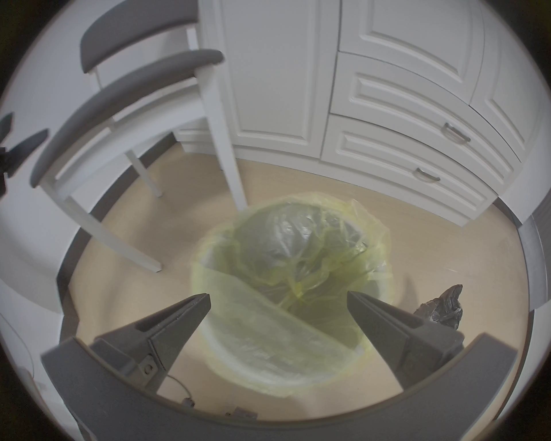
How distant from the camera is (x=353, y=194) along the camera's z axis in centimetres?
53.6

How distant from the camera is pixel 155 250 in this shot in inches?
17.13

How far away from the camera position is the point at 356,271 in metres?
0.171

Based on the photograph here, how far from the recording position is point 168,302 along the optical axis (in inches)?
13.52

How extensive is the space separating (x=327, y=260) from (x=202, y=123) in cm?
73.5

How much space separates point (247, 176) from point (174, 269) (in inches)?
17.58

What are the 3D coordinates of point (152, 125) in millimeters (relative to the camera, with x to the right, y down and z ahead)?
(-167, -131, 145)

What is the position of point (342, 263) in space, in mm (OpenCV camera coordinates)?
(96, 61, 198)

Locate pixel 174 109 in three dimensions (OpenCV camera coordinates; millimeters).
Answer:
(-135, -150, 147)

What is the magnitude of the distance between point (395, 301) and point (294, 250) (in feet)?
1.238

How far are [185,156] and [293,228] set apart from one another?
34.55 inches

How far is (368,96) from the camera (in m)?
0.288

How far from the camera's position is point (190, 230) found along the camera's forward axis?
1.557ft

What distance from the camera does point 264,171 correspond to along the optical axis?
2.056 ft

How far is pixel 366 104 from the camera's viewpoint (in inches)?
12.12

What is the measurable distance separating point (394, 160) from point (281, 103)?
420 mm

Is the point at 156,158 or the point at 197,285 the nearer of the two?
the point at 197,285

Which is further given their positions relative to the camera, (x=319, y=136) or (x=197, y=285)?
(x=319, y=136)

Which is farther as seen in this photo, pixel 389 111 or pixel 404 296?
pixel 404 296

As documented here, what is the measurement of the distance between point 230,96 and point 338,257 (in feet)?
1.975

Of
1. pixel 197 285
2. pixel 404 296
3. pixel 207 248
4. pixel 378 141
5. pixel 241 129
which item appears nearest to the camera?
pixel 197 285

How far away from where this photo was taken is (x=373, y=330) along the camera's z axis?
0.186 feet

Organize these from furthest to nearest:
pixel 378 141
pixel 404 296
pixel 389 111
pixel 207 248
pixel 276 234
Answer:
pixel 378 141 > pixel 404 296 > pixel 389 111 > pixel 276 234 > pixel 207 248
